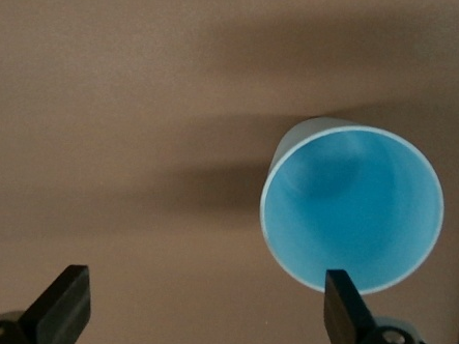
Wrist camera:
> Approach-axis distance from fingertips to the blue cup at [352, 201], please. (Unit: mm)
about 81 millimetres
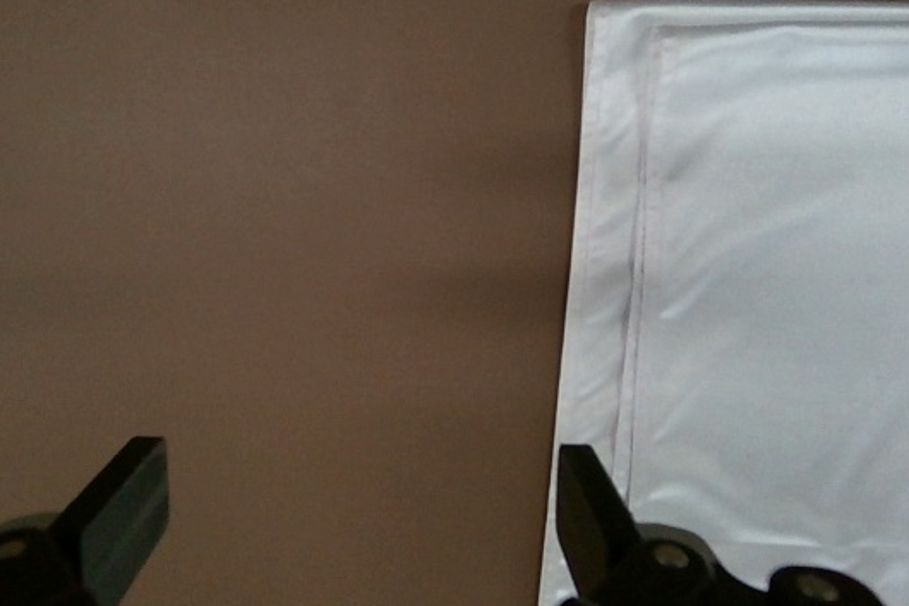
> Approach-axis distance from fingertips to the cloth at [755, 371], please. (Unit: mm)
about 267 millimetres
